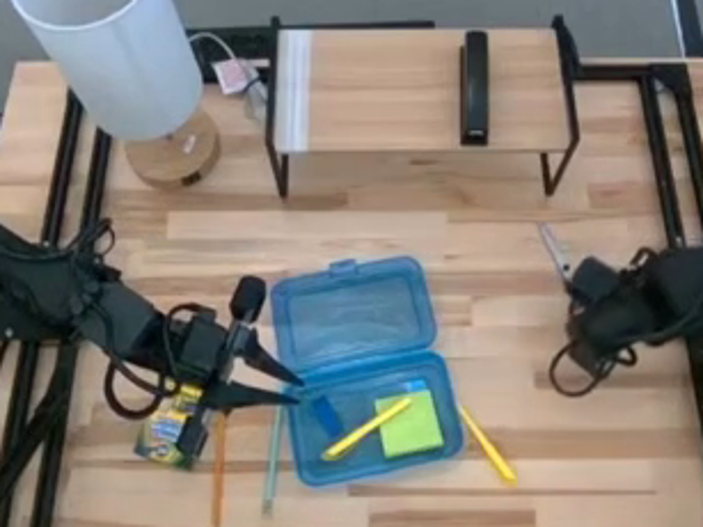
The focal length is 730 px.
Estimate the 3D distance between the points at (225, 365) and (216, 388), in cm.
3.2
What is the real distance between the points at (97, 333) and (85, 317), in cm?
1.9
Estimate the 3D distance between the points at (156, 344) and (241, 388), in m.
0.095
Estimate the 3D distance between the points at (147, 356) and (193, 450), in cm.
10.4
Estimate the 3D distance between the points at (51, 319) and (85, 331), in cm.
9.3
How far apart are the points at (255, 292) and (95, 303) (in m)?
0.160
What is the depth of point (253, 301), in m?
0.750
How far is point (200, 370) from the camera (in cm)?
67.4
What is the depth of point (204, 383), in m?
0.724
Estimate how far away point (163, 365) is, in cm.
71.2
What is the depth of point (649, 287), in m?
0.793
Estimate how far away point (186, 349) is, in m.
0.669
